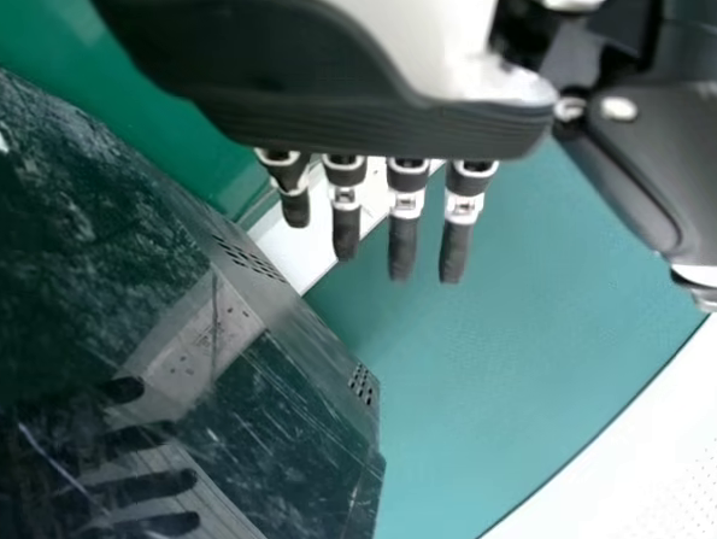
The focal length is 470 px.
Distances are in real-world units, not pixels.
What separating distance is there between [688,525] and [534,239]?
2.147 feet

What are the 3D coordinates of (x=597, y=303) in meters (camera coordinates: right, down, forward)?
(0.396, 0.058, 0.716)

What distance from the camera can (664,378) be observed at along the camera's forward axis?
0.69 m

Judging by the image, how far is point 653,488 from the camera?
698mm

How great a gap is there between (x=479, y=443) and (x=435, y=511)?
0.513 ft

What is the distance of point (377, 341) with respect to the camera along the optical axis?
0.76 m

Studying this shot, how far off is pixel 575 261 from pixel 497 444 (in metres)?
0.34

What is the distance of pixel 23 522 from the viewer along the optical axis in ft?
0.21

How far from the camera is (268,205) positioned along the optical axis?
702 millimetres

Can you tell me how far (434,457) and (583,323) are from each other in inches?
13.49

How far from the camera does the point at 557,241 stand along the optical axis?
719 mm

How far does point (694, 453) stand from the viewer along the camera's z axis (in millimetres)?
681

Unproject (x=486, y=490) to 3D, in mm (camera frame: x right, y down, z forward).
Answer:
(223, 393, 757)

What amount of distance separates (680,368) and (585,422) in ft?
0.65

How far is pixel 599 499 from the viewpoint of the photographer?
0.72m

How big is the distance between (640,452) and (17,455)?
0.90m

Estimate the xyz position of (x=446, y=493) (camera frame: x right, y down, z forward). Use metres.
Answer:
(0.153, 0.400, 0.767)

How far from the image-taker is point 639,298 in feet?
2.29
